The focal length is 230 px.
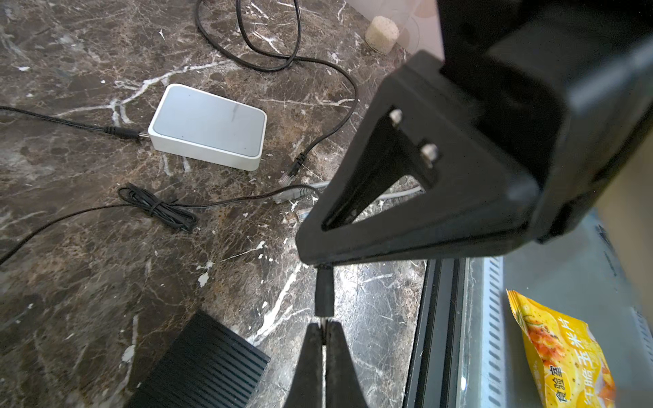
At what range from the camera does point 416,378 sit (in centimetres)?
23.5

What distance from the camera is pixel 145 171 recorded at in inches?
8.55

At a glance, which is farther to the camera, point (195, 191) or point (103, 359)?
point (195, 191)

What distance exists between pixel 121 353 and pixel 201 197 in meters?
0.12

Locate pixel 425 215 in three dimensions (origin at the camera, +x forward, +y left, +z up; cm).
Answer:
(6.9, -3.1, -0.3)

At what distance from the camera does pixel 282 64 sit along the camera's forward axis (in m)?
0.35

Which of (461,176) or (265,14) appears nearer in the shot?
(461,176)

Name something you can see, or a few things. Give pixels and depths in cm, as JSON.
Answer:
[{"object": "black ribbed switch", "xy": [205, 364], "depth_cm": 15.8}, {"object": "white box", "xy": [208, 123], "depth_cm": 23.8}, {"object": "plug", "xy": [324, 291], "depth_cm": 9.7}, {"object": "marble table", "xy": [88, 282], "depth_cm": 17.1}]

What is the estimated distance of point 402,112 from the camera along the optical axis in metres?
0.08

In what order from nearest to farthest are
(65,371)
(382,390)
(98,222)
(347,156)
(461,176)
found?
(461,176), (347,156), (65,371), (98,222), (382,390)

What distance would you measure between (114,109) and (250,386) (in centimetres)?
27.1

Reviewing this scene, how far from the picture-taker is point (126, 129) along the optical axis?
22.0cm

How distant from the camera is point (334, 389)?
0.06 meters

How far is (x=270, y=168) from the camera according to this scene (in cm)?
27.0

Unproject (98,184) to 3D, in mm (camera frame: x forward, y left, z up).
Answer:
(199, 196, 16)

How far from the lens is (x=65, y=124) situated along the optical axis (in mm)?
208

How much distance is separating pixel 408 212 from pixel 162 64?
13.18 inches

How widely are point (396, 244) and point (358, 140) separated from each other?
43mm
